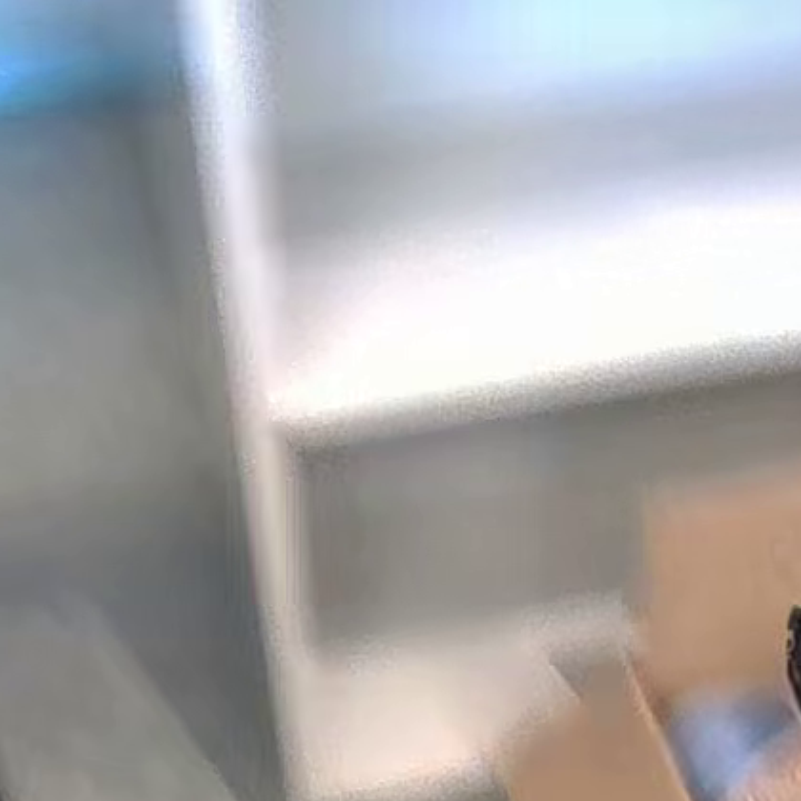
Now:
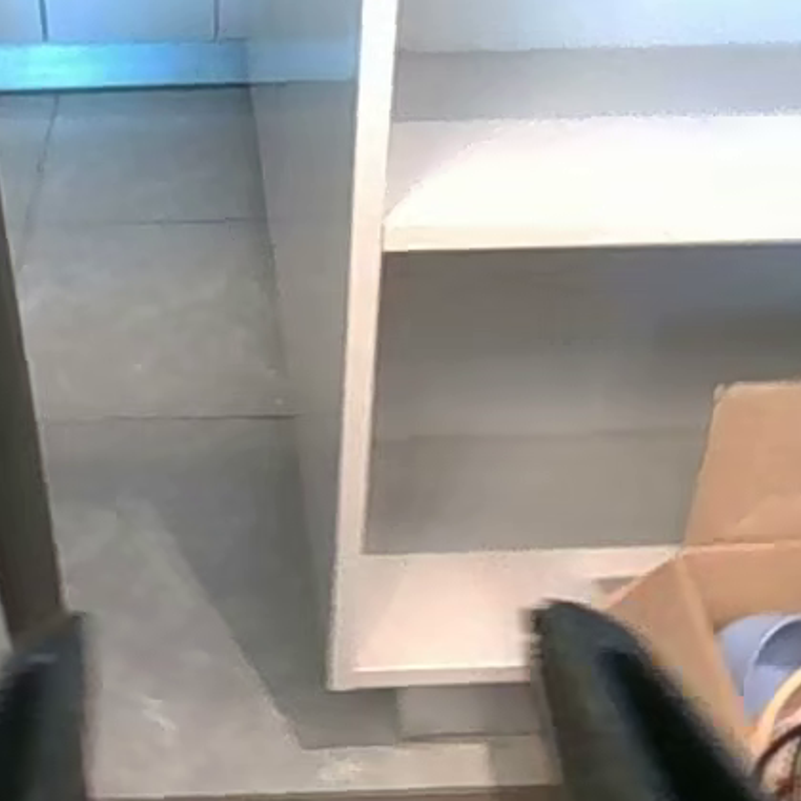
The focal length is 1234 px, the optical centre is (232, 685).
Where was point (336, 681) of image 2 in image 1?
out of view
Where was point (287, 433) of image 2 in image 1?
[220, 509]
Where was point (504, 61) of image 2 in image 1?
[383, 150]
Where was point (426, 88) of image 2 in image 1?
[305, 199]
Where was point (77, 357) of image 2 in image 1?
out of view
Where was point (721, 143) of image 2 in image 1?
[616, 241]
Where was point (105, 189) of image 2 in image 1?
[0, 230]
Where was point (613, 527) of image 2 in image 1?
[558, 587]
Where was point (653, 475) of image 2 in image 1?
[592, 519]
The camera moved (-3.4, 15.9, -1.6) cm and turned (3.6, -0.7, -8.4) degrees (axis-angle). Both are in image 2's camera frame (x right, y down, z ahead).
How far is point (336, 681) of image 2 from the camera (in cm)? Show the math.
In image 1: out of view, so can't triangulate
Depth by eye ≈ 91.4 cm
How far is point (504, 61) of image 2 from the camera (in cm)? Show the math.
In image 1: (383, 150)
Lens distortion: small
Without the rotation = (383, 150) rotated by (-3.6, 0.7, 8.4) degrees = (464, 267)
Disparity in y = 267 - 61 = 206 px
Pixels from centre = 267 - 685 = -418 px
Depth = (focal length · move down - pixels from centre · move ahead) / disparity = (1234 · 15.9 - (-418) · (-1.6)) / 206 = (19620.6 - 668.8) / 206 = 18951.8 / 206 = 92.0 cm
